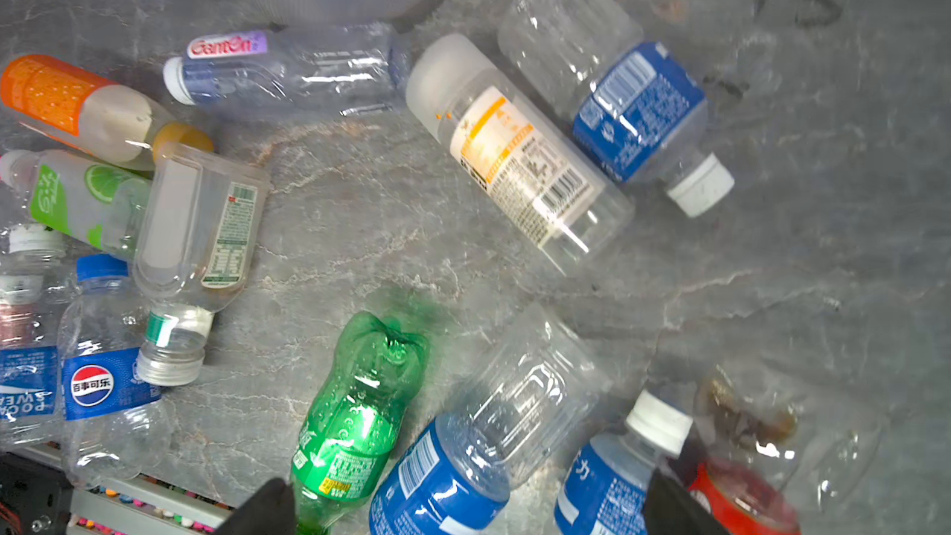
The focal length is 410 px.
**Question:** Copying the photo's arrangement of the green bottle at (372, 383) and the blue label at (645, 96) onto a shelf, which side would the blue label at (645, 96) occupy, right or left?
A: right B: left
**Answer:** A

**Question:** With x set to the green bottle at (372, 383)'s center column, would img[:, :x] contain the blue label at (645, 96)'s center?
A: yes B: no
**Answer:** B

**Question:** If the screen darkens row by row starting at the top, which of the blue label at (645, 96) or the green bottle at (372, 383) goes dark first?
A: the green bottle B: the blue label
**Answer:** B

